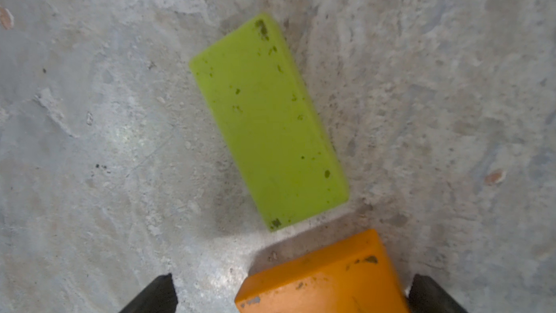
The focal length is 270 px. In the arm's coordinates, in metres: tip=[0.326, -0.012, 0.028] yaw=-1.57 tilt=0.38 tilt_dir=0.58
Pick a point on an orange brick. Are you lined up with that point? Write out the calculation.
Orange brick: pixel (324, 294)
Spot straight below the gripper: (287, 292)
Offset right in the image ≈ 0.013 m
Offset up in the image ≈ 0.001 m
Image right, in the arm's axes = (cos(yaw), sin(yaw)) = (cos(-1.57), sin(-1.57)) = (0.001, -1.000)
Image up, in the arm's axes = (-sin(yaw), cos(yaw)) = (1.000, 0.001)
Move = offset right * image right + offset up * image up = 0.013 * (0.001, -1.000) + 0.001 * (1.000, 0.001) = (0.001, -0.013) m
New position = tip + move = (0.326, -0.012) + (0.001, -0.013) = (0.327, -0.025) m
Length of the move = sqrt(0.001^2 + (-0.013)^2) = 0.013 m
Lined up (within 0.02 m)? 0.013 < 0.02, so yes
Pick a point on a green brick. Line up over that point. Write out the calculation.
Green brick: pixel (270, 121)
Spot straight below the gripper: (287, 292)
Offset right in the image ≈ -0.005 m
Offset up in the image ≈ 0.056 m
Image right, in the arm's axes = (cos(yaw), sin(yaw)) = (cos(-1.57), sin(-1.57)) = (0.001, -1.000)
Image up, in the arm's axes = (-sin(yaw), cos(yaw)) = (1.000, 0.001)
Move = offset right * image right + offset up * image up = -0.005 * (0.001, -1.000) + 0.056 * (1.000, 0.001) = (0.056, 0.005) m
New position = tip + move = (0.326, -0.012) + (0.056, 0.005) = (0.382, -0.007) m
Length of the move = sqrt(0.056^2 + 0.005^2) = 0.056 m
Lined up before the move (within 0.02 m)? 0.056 >= 0.02, so no
